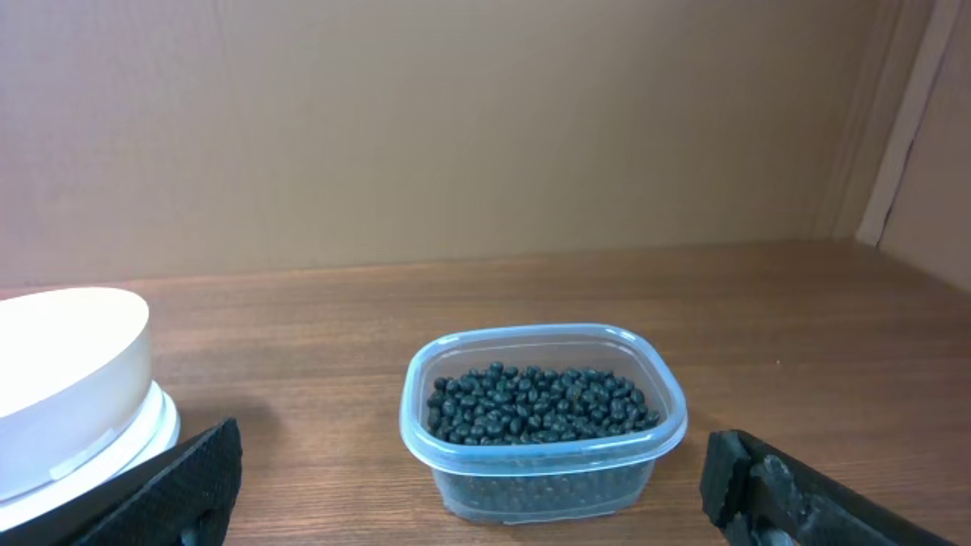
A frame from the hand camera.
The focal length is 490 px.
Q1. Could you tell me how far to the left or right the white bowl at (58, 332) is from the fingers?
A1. 316 millimeters to the left

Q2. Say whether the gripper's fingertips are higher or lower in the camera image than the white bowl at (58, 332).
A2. lower

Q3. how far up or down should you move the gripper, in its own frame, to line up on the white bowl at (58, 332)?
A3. 121 millimeters down

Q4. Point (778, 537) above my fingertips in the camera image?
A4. no

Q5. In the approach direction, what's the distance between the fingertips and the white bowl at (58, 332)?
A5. 237 millimeters

